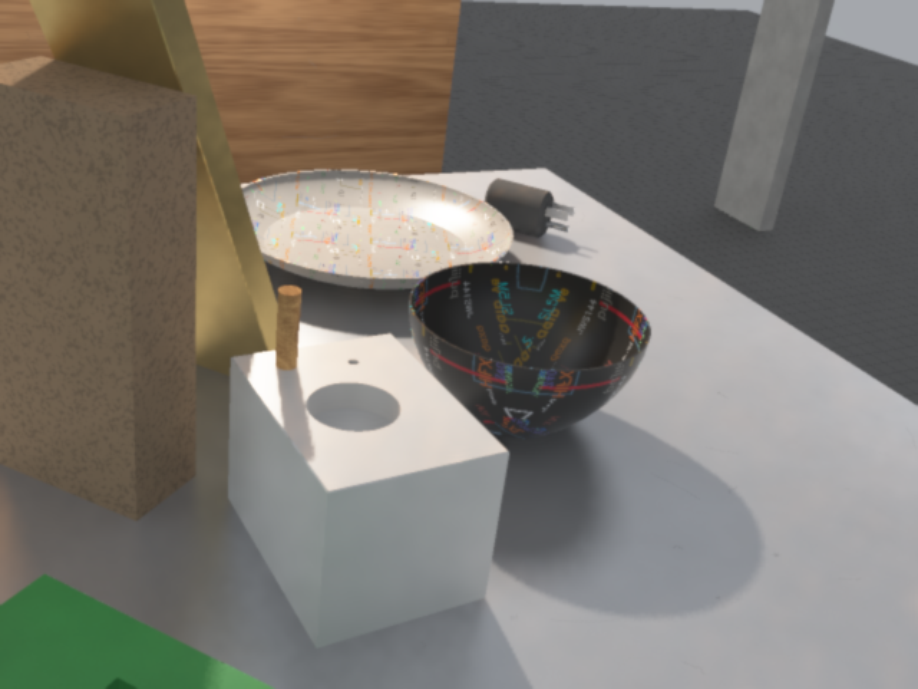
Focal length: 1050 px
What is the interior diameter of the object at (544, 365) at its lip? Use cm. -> 11
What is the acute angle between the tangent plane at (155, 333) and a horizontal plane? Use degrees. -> 90
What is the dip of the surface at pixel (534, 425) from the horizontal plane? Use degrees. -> 51
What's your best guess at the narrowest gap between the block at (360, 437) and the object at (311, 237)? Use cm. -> 15
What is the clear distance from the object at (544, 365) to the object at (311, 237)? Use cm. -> 6
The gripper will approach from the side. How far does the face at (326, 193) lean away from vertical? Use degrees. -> 60
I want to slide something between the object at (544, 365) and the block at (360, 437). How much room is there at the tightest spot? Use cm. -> 3
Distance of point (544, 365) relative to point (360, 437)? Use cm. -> 20
